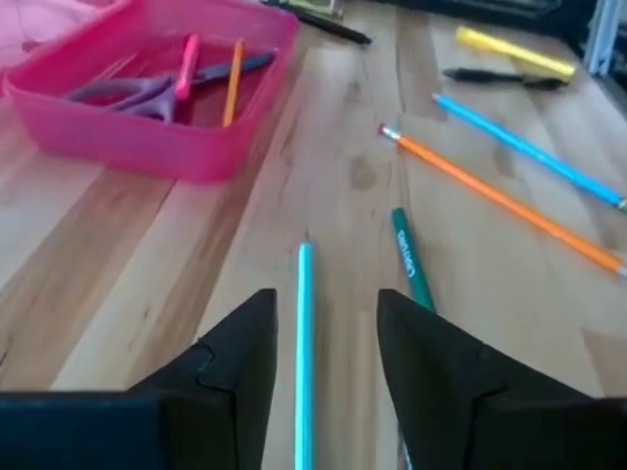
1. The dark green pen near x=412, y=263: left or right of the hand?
right
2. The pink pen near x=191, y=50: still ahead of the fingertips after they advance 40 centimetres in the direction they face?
No
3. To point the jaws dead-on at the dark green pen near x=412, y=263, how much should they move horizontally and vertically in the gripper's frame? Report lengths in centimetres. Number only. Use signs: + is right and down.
5, 3
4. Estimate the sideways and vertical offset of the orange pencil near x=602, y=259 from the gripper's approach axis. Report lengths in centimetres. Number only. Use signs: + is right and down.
17, 4
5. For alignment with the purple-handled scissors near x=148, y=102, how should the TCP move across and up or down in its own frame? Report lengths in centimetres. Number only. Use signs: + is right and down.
-11, -4
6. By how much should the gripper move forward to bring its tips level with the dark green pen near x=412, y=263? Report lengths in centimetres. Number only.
10
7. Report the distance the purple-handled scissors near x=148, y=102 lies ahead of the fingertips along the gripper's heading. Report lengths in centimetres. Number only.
20
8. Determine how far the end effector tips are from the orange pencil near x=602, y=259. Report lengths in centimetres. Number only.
22
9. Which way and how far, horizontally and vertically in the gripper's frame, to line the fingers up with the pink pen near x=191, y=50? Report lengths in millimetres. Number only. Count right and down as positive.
-97, -83
